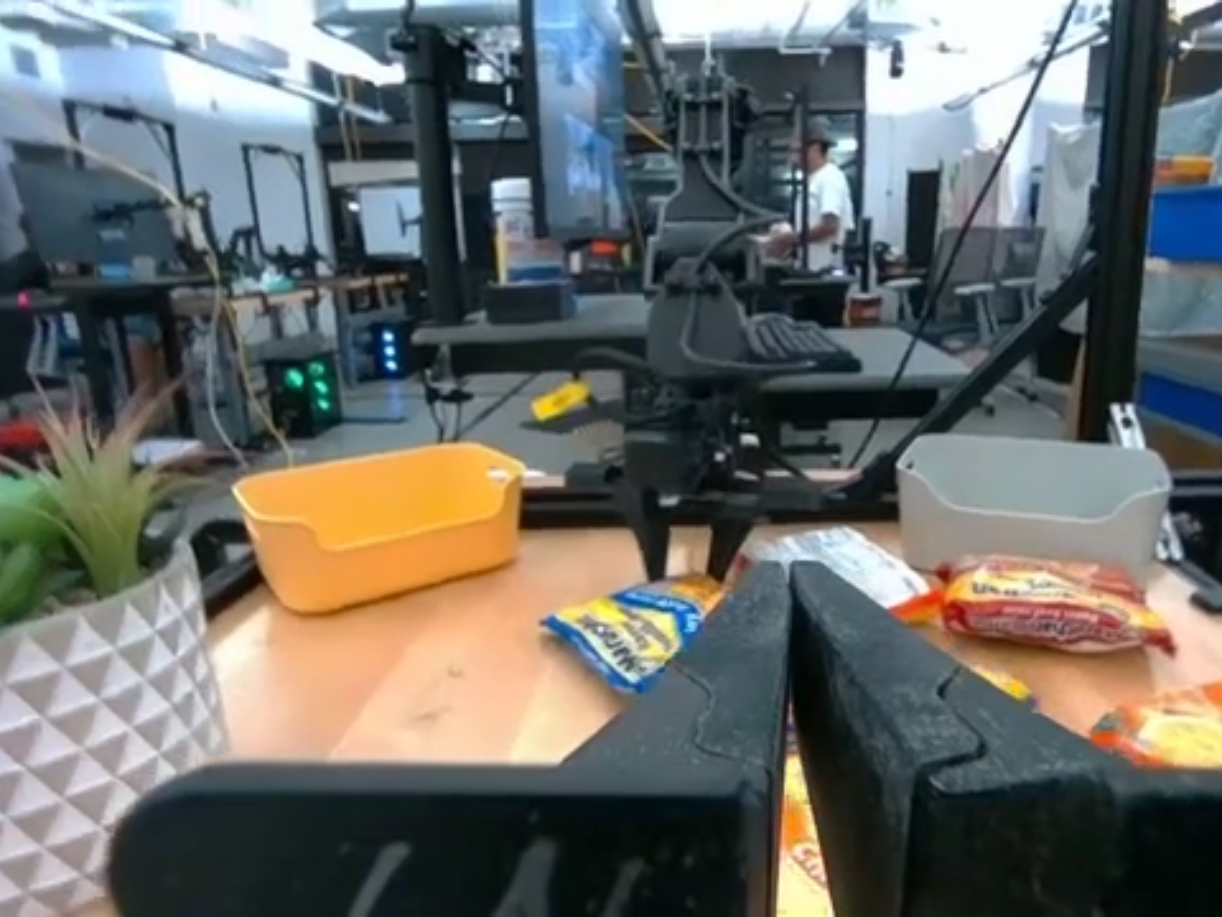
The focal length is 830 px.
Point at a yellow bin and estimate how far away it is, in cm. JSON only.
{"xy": [367, 551], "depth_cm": 58.7}
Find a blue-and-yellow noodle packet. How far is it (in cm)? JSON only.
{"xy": [630, 627], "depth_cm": 51.3}
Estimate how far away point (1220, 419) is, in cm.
259.8
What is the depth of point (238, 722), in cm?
45.5
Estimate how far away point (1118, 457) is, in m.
0.68
